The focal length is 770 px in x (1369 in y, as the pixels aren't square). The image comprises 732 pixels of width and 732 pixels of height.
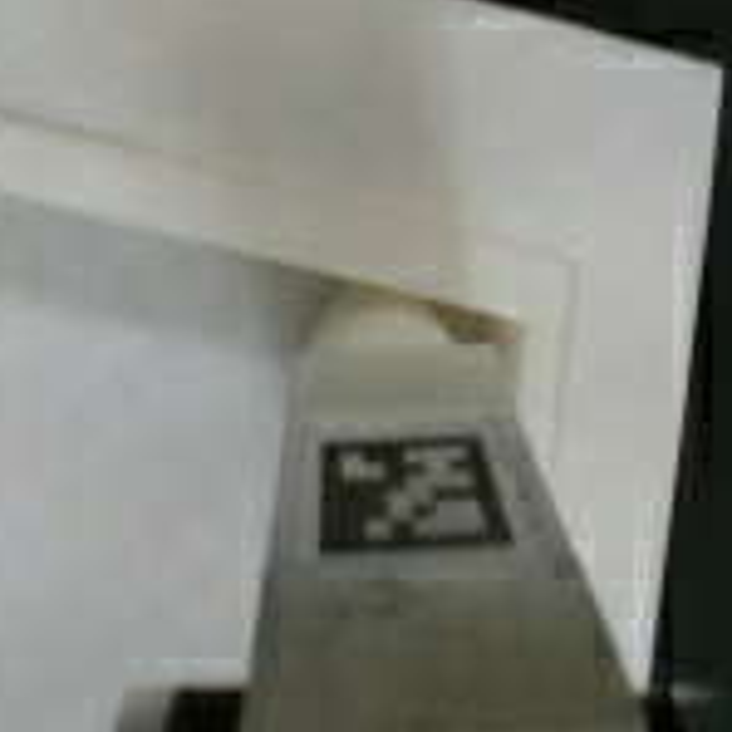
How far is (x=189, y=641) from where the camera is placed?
0.512 ft

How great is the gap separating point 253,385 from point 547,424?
0.057 m

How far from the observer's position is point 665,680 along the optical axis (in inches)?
6.53

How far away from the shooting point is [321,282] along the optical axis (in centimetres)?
14.8

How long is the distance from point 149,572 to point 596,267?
0.091 m

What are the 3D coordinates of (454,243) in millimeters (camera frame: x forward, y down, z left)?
(123, -11, -14)

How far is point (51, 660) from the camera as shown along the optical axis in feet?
0.509

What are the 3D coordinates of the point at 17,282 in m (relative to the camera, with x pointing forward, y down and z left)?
(0.145, -0.009, 0.065)

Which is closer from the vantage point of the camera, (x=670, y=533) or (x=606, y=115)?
(x=606, y=115)

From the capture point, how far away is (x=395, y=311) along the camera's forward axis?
129 millimetres

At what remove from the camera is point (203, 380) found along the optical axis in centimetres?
14.9

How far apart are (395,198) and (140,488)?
0.064 m

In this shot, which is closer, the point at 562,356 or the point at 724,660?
the point at 562,356

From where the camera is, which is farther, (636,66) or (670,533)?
(670,533)

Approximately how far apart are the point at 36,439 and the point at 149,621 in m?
0.029

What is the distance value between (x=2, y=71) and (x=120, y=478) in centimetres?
5.2

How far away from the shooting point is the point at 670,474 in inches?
5.15

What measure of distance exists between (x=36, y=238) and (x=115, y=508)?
0.032 metres

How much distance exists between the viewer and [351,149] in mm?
120

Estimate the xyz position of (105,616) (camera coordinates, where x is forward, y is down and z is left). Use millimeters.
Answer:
(154, 28, 51)

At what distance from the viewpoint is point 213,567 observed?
0.507 ft
